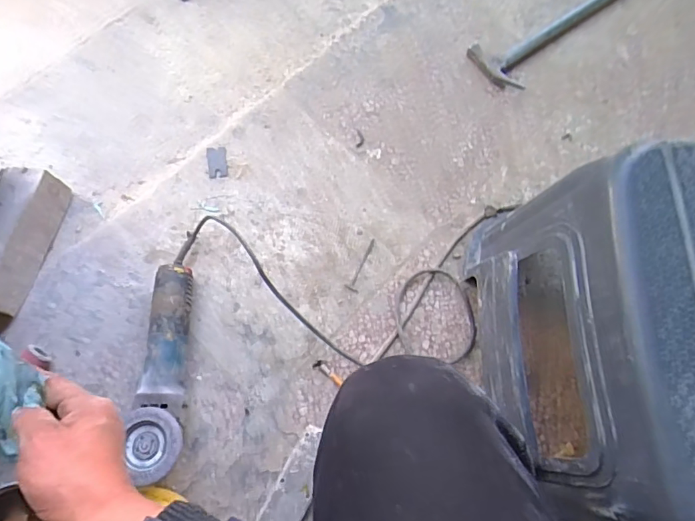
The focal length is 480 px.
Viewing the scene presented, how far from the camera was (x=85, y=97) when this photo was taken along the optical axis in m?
0.836

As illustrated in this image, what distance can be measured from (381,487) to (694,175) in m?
0.423

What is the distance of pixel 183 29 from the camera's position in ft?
2.906

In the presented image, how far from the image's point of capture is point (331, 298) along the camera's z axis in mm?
753

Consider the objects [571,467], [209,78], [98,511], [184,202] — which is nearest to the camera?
[98,511]

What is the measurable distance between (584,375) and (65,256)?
0.737 m

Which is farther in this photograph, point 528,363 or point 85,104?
point 85,104

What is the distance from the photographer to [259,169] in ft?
2.630

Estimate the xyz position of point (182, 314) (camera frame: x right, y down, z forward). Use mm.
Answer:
(-237, 78, 679)

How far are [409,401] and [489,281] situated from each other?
0.347m

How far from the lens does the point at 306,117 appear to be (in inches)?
32.99

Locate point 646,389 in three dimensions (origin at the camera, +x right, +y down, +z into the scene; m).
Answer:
(0.258, 0.111, 0.419)

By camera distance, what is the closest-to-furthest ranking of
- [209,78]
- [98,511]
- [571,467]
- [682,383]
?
1. [98,511]
2. [682,383]
3. [571,467]
4. [209,78]

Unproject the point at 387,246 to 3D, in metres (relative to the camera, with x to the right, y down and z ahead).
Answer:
(0.065, -0.024, 0.783)

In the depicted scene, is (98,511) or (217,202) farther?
(217,202)

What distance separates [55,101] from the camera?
0.832 metres

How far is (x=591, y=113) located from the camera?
0.896 meters

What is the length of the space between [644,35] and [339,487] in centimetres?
106.8

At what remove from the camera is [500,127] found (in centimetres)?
86.6

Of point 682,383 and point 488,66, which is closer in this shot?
point 682,383

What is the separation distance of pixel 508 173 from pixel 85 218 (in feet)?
2.372

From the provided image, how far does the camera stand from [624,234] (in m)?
0.456

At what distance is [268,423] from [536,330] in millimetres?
440
